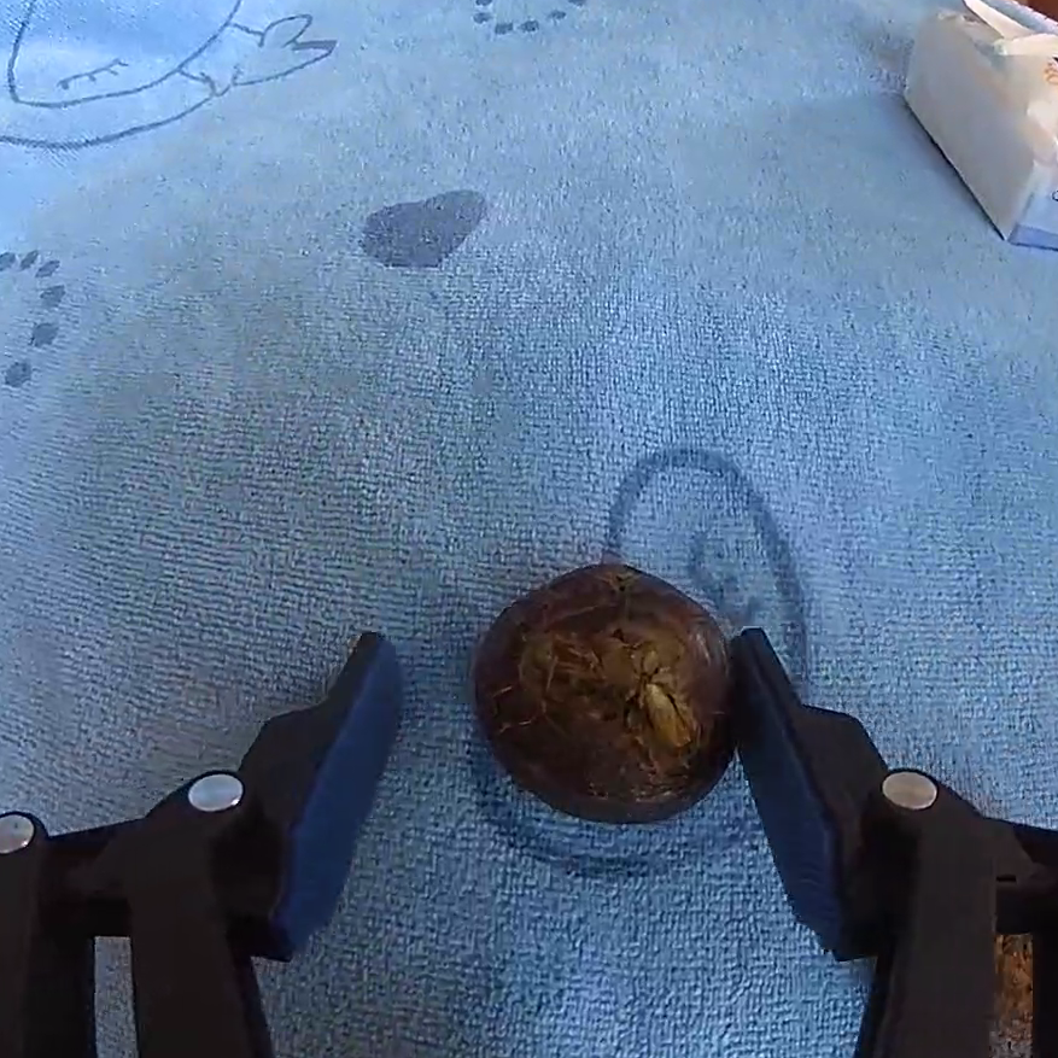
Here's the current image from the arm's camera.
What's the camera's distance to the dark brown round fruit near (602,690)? 10.0cm
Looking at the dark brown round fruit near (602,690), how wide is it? 3.8cm
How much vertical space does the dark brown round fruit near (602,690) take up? 2.1cm
